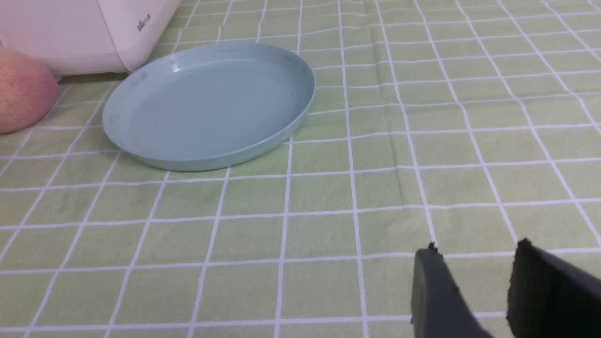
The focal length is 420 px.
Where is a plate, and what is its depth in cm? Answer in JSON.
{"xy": [211, 104], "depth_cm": 39.8}
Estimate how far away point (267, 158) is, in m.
0.338
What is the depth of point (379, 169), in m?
0.316
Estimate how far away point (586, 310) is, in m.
0.082
